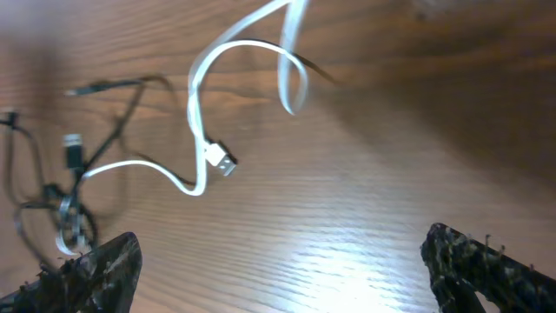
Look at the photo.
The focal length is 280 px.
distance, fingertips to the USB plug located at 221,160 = 0.143 metres
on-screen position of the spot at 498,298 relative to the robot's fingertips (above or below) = below
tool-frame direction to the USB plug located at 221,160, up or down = down
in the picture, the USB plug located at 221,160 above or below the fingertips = above
